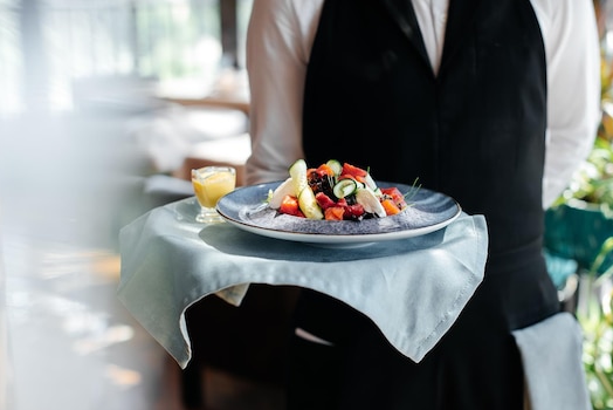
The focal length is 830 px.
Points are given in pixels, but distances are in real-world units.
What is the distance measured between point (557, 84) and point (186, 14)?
5562 mm

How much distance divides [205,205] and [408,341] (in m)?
0.35

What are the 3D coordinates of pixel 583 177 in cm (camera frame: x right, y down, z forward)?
(80, -8, 238)

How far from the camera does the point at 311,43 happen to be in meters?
1.38

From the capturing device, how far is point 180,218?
1.07 metres

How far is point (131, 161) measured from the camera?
424 centimetres

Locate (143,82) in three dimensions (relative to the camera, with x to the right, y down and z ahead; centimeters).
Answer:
(-98, -74, 504)

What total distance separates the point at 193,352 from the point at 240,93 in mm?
2001

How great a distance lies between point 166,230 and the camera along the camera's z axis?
1.00 meters

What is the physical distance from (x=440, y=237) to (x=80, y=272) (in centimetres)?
296

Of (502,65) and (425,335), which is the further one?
(502,65)

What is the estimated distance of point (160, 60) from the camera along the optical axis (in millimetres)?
6857

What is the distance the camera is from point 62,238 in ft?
13.0

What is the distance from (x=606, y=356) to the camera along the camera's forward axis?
2.43 meters

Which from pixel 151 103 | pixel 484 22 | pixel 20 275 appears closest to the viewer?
pixel 484 22

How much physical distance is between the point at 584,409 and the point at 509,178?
1.46 ft

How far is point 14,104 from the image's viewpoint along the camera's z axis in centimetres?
483

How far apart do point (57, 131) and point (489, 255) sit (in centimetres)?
344

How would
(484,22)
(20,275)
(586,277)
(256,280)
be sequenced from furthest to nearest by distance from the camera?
1. (20,275)
2. (586,277)
3. (484,22)
4. (256,280)

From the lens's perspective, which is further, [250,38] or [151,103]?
[151,103]

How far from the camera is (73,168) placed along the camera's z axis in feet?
13.8

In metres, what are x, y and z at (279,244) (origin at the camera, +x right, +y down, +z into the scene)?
(-0.03, 0.05, 0.99)

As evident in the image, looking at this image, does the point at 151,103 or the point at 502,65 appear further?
the point at 151,103
